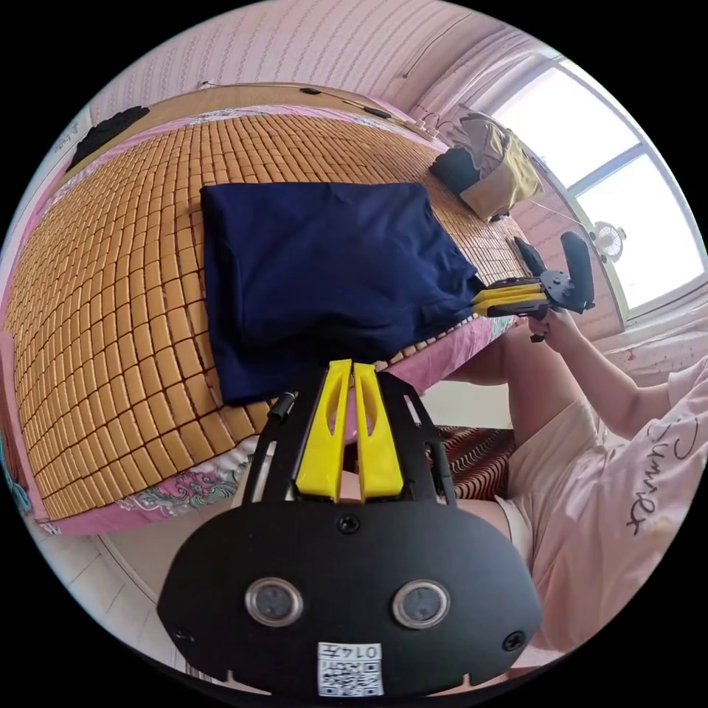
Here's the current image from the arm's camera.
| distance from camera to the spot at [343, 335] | 231 mm |
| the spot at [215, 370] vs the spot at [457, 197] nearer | the spot at [215, 370] |
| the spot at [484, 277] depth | 435 mm |
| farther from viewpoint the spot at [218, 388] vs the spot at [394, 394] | the spot at [218, 388] |
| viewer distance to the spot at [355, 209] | 310 mm |
